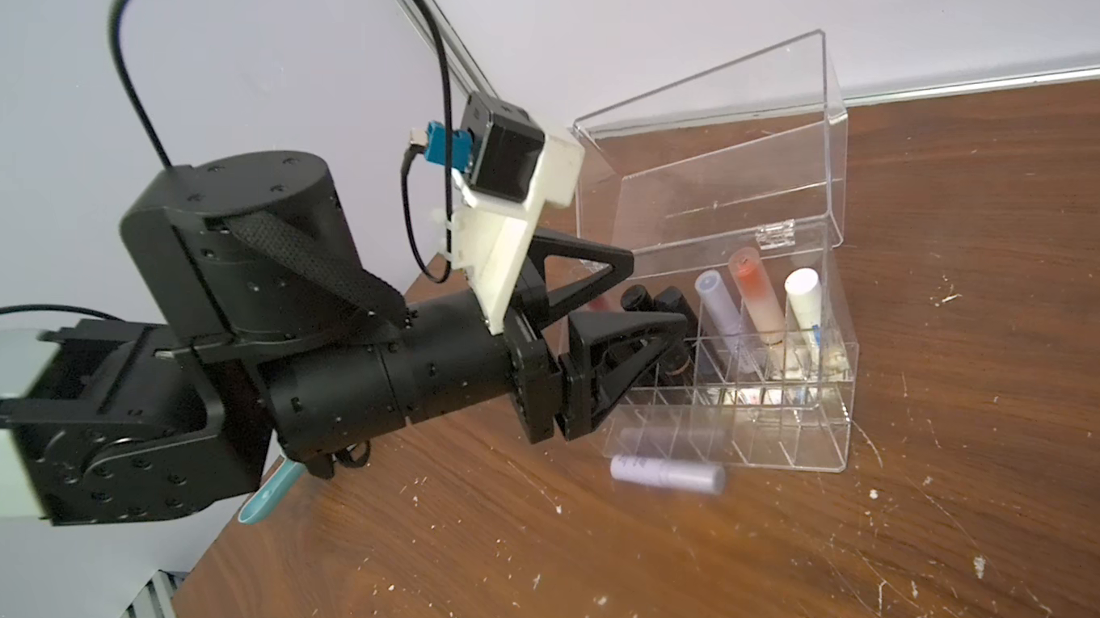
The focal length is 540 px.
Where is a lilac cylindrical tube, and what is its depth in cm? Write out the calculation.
Location: (699, 477)
Edges: (610, 466), (725, 480)
Size in the image = √((725 - 610)² + (480 - 466)²) = 116 px
Actual size ≈ 8.1 cm
Depth = focal length · actual size / size in the image = 540 · 8.1 / 116 = 37.7 cm
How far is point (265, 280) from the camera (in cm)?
20.6
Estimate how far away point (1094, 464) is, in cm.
26.6
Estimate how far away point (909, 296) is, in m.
0.37
